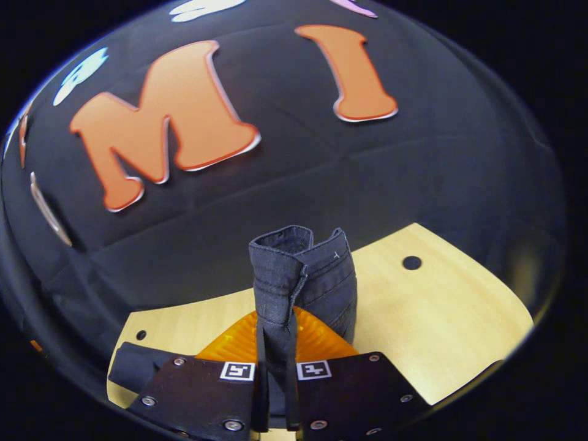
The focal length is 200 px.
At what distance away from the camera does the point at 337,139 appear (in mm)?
364

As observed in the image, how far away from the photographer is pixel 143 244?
1.071 feet

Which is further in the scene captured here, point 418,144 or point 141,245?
point 418,144

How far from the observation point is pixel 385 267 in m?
0.408

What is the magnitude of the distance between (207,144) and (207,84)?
13.6cm

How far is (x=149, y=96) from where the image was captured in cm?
20.6

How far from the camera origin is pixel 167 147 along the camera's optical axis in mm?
263

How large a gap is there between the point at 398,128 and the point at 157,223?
0.603m

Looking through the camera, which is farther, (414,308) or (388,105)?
(388,105)

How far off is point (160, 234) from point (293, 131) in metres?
0.349

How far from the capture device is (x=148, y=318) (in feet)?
1.249

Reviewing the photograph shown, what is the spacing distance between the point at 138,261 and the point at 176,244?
129 millimetres

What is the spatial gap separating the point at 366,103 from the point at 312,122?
5.93 inches

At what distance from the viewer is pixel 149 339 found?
0.989 feet

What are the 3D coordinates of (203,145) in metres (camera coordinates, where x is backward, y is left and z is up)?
(-0.287, 0.150, 0.148)

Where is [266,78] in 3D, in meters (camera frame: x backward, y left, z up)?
(-0.271, 0.040, 0.300)

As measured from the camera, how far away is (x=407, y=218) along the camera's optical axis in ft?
1.687

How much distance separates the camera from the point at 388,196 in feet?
1.508

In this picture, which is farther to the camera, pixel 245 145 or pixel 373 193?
pixel 373 193

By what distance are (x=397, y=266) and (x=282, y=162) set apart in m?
0.359

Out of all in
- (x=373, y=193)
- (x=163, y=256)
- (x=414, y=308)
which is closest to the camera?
(x=414, y=308)

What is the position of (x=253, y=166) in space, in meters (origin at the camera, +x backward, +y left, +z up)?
(-0.334, 0.071, 0.111)

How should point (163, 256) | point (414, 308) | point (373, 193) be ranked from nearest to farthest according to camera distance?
point (414, 308) → point (163, 256) → point (373, 193)
